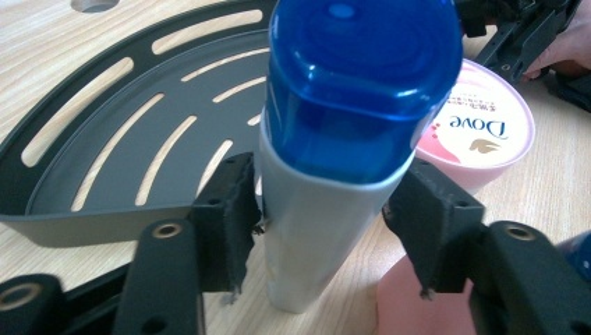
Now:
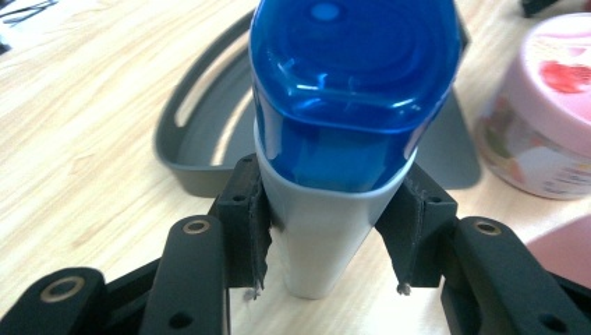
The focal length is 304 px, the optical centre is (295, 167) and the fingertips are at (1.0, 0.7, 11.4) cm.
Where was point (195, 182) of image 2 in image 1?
[51, 231]
